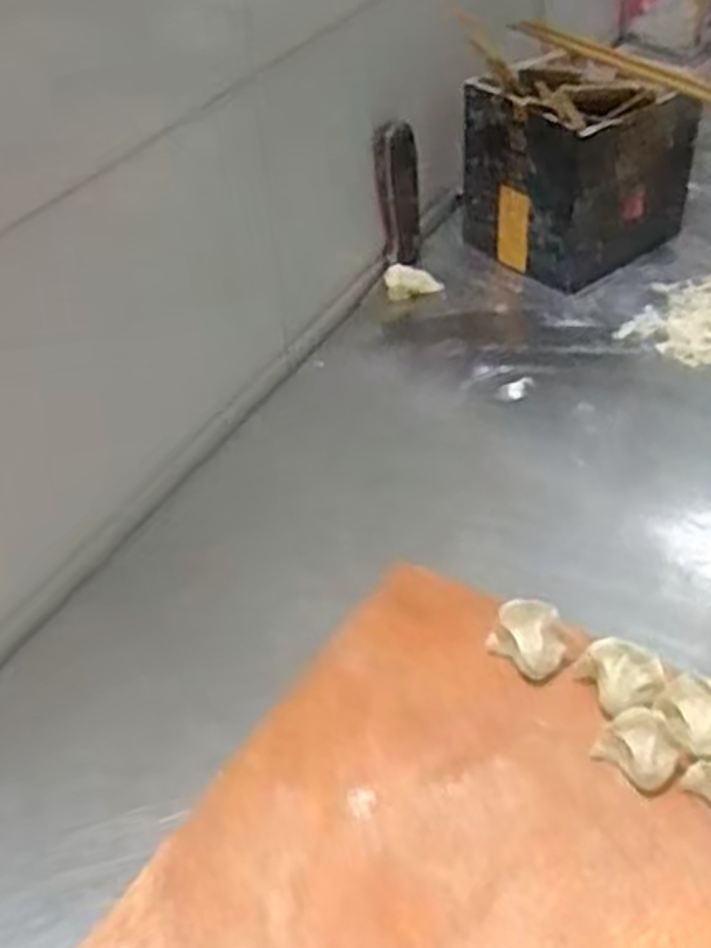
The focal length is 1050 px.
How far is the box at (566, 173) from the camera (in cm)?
84.1
